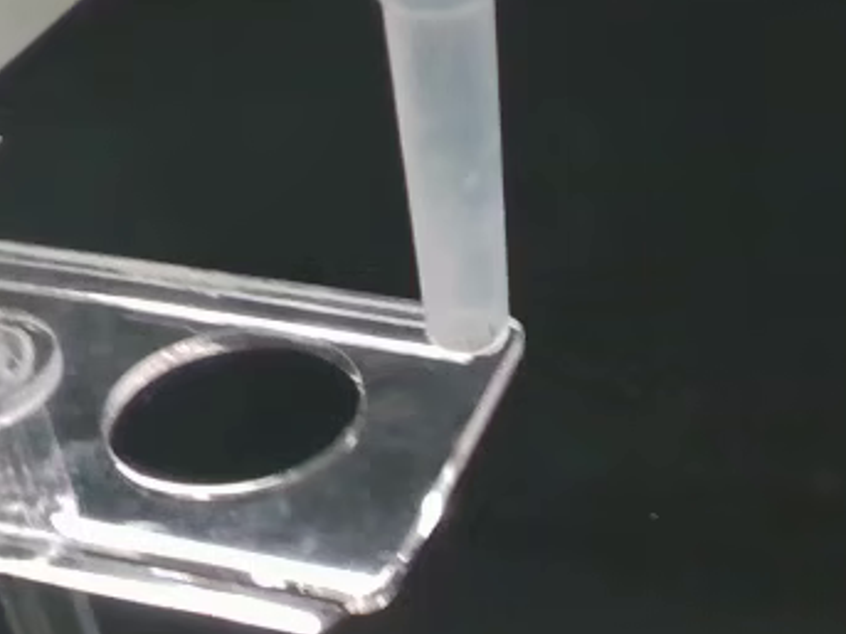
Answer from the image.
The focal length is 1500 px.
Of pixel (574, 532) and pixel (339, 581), pixel (574, 532) is lower.
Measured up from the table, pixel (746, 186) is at 0.00 metres.
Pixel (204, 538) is 0.18 metres above the table.
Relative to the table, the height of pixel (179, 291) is 0.18 metres.
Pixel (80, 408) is 0.18 metres above the table.
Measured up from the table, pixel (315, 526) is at 0.18 metres.
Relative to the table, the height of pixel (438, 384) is 0.18 metres.
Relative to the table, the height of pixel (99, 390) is 0.18 metres.
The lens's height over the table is 0.35 metres.
